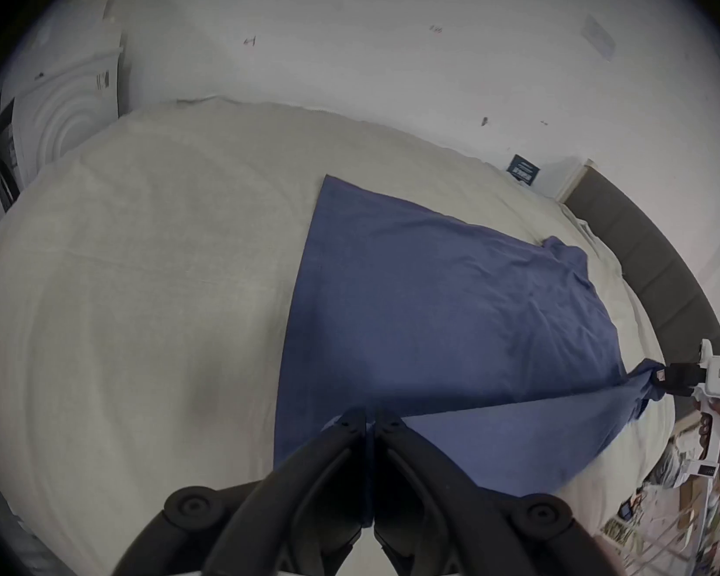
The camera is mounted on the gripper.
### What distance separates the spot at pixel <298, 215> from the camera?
Seen from the camera, the spot at pixel <298, 215> lies at a depth of 0.283 meters.

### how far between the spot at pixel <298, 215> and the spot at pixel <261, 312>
The direct distance between the spot at pixel <298, 215> and the spot at pixel <261, 312> works out to 0.140 meters.

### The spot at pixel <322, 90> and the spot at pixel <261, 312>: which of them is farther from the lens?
Of the spot at pixel <322, 90> and the spot at pixel <261, 312>, the more remote from the camera is the spot at pixel <322, 90>.

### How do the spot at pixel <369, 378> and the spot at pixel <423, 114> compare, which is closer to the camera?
Between the spot at pixel <369, 378> and the spot at pixel <423, 114>, the lens is nearest to the spot at pixel <369, 378>.

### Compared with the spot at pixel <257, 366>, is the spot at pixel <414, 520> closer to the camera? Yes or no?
Yes

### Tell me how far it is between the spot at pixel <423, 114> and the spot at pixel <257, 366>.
Measured point to point, the spot at pixel <423, 114> and the spot at pixel <257, 366> are 1.039 meters apart.

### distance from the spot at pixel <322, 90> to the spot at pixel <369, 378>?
The vector from the spot at pixel <322, 90> to the spot at pixel <369, 378> has a length of 1.006 meters.

